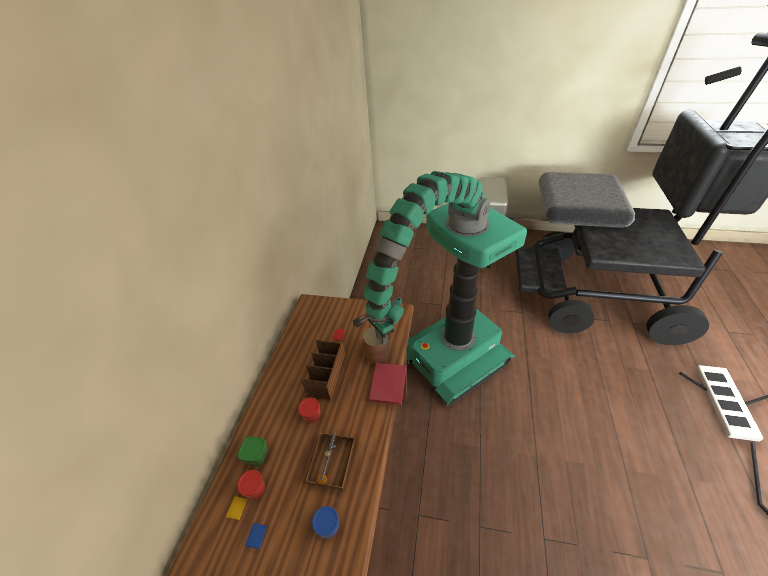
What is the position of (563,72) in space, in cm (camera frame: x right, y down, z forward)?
(117.9, -141.5, 252.5)

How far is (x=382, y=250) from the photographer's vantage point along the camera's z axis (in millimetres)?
1205

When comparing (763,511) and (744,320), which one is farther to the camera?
(744,320)

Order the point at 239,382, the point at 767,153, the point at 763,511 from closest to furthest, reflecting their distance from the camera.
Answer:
the point at 239,382 → the point at 763,511 → the point at 767,153

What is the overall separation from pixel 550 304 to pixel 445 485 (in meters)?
1.472

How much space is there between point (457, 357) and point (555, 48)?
6.722 feet

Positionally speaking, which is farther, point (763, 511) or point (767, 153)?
point (767, 153)

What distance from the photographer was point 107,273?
0.830m

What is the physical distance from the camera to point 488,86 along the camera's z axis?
104.83 inches

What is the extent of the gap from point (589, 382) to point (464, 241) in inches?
52.24

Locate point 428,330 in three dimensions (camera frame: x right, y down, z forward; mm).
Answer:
(282, 269, 2435)

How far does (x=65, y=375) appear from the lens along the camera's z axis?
2.486ft

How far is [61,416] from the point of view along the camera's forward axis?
75.7 cm

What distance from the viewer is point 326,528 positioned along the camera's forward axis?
1076mm

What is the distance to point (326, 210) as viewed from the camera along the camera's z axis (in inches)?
86.29

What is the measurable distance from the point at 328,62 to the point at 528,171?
1.768m

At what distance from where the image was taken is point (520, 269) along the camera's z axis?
2.640 m

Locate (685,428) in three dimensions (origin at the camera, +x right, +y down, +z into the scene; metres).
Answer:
(1.592, 0.742, 2.030)

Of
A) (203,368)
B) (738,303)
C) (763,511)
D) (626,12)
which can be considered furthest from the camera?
(738,303)

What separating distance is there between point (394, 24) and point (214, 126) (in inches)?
76.20

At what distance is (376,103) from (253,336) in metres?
2.144

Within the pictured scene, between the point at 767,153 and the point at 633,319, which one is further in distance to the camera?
the point at 633,319

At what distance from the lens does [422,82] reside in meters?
2.722
